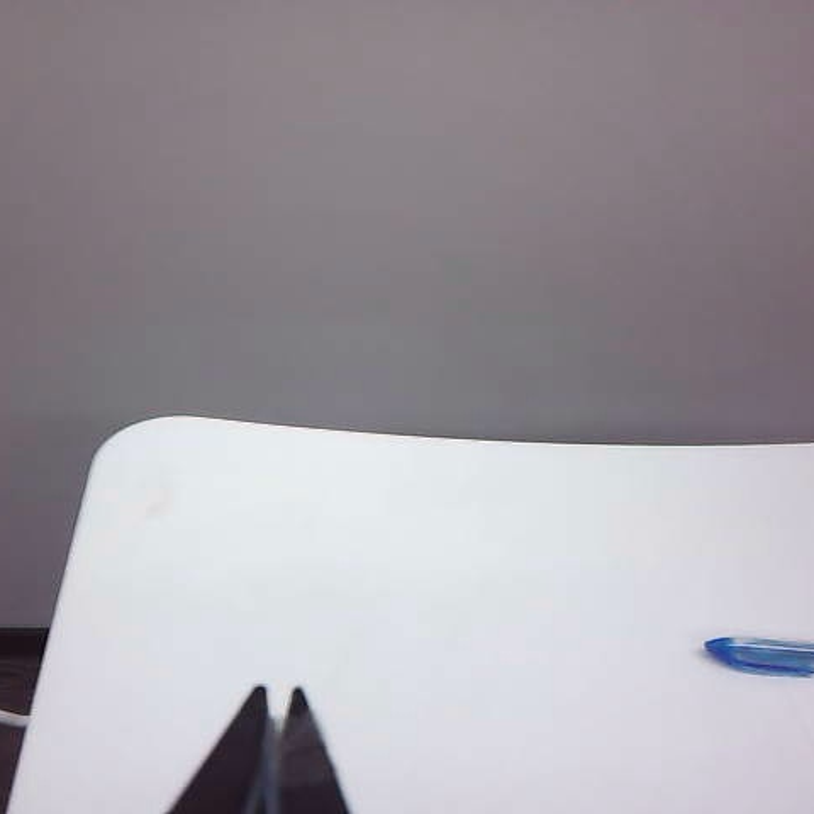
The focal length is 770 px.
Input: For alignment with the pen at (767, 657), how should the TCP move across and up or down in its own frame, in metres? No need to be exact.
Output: Right: 0.21 metres; down: 0.20 metres.
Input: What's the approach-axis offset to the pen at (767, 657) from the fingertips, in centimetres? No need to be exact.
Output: Approximately 20 centimetres.
